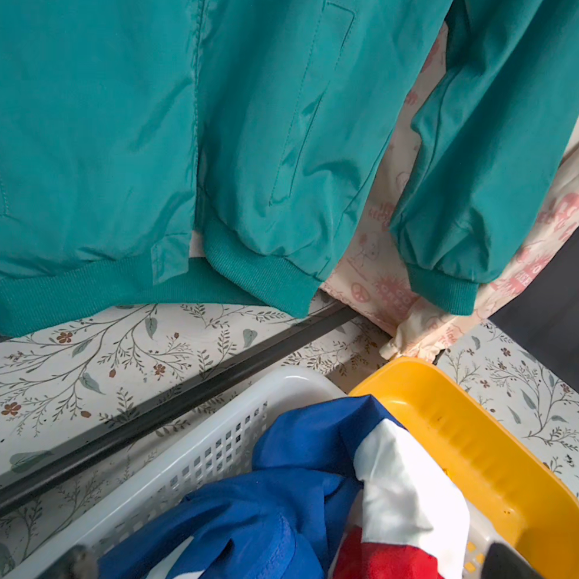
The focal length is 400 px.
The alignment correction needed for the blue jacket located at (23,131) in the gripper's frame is 5.2 inches left and 3.4 inches up.
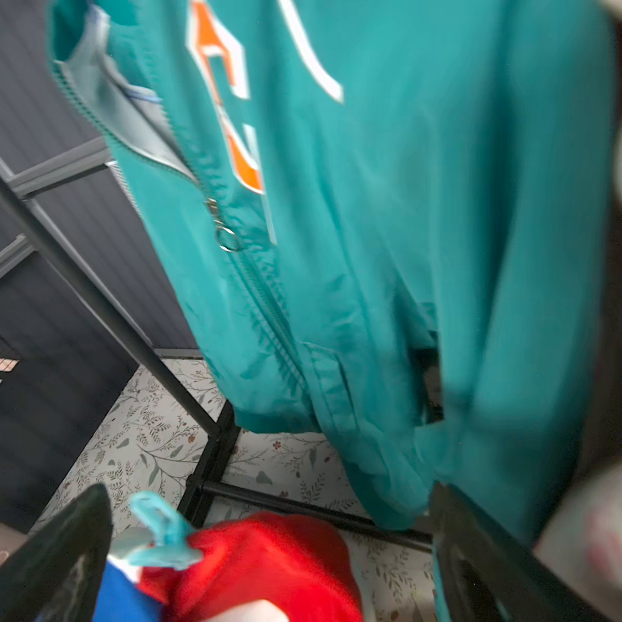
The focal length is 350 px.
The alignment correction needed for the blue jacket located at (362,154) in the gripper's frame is 1.1 inches right and 3.1 inches up.
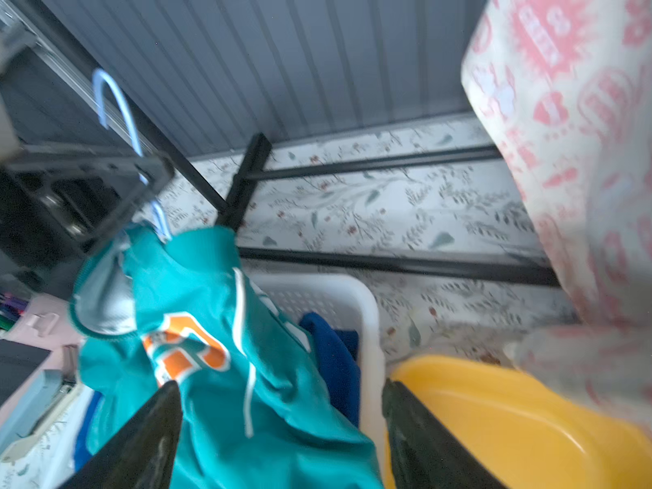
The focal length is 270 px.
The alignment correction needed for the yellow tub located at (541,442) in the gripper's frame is 8.2 inches right and 5.9 inches down.
